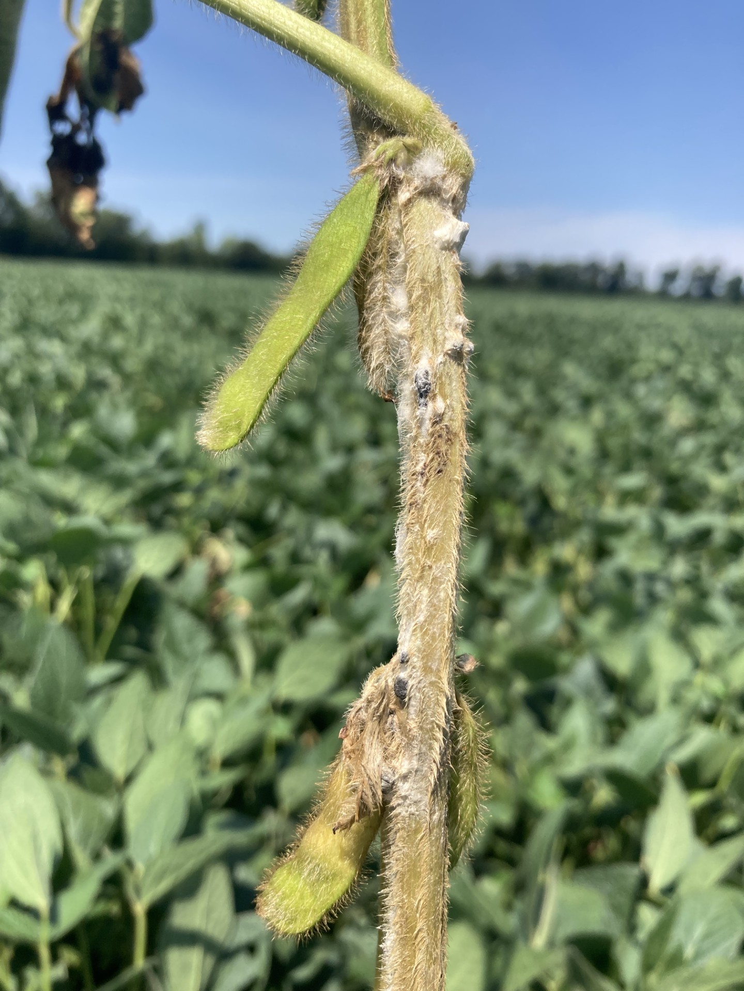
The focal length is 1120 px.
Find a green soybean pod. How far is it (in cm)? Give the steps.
Pixel: (292, 318)
Edge pixels: (211, 449), (377, 179)
Span in pixels = √((377 - 211)² + (449 - 179)²) = 317 px
True span ≈ 4.4 cm
Distance = focal length · true span / span in pixels = 1120 · 4.4 / 317 = 15.5 cm
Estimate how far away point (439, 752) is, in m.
0.161
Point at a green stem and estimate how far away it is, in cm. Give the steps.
Pixel: (116, 614)
Edge pixels: (96, 660), (135, 570)
Span in pixels = √((135 - 96)² + (660 - 570)²) = 98 px
True span ≈ 4.4 cm
Distance = focal length · true span / span in pixels = 1120 · 4.4 / 98 = 50.3 cm
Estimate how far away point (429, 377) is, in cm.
15.9
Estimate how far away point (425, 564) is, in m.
0.160
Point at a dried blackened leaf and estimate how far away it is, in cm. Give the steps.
Pixel: (74, 203)
Edge pixels: (49, 160), (90, 248)
Span in pixels = √((90 - 49)² + (248 - 160)²) = 97 px
True span ≈ 2.0 cm
Distance = focal length · true span / span in pixels = 1120 · 2.0 / 97 = 23.1 cm
